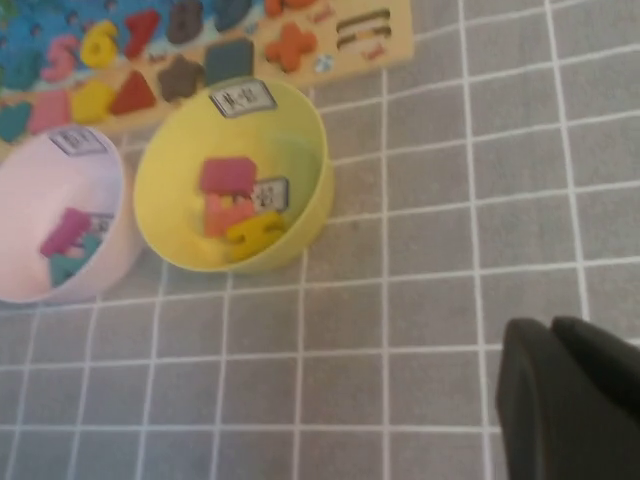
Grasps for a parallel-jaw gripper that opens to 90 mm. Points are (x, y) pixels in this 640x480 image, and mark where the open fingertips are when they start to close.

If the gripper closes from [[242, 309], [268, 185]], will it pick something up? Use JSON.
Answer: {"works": true}

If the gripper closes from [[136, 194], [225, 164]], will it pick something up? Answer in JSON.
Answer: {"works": false, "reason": "blocked"}

